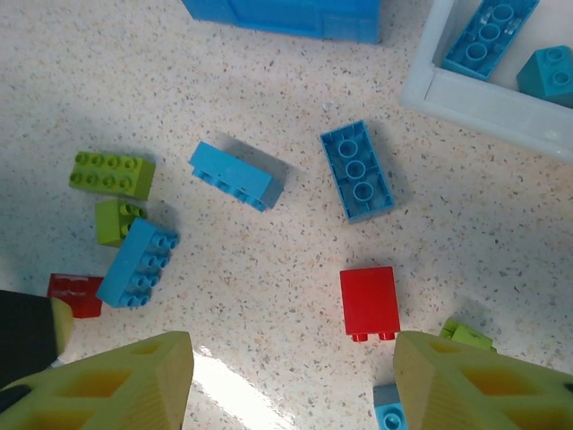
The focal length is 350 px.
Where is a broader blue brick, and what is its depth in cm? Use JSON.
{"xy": [134, 273], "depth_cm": 24.7}
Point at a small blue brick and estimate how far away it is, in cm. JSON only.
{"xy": [390, 417], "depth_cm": 18.8}
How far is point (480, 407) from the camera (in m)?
0.056
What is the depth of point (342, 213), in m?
0.253
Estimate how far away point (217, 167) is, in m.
0.247
